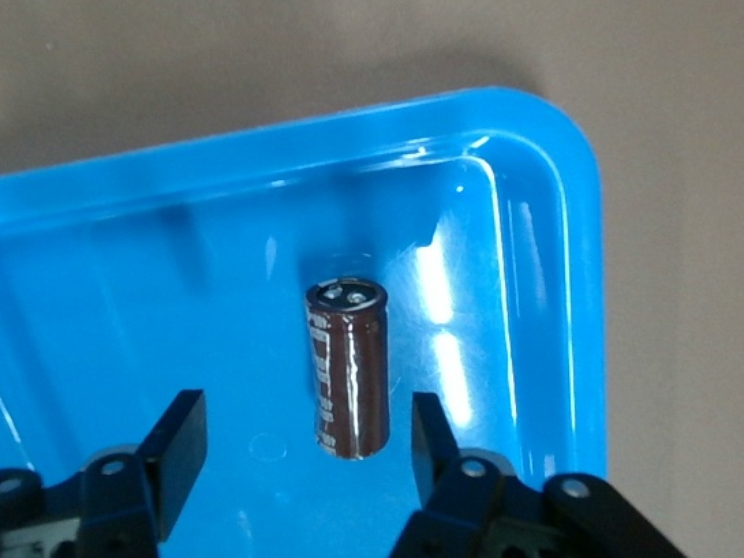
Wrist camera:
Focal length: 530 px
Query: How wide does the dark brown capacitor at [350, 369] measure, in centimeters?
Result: 2.5 cm wide.
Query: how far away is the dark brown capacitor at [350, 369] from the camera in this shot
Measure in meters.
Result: The dark brown capacitor at [350, 369] sits about 0.184 m away.
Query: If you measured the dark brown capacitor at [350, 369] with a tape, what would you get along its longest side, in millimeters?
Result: Maybe 67 mm.
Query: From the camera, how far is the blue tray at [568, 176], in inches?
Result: The depth is 6.2 in.
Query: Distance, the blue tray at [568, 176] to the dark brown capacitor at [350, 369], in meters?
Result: Roughly 0.095 m.
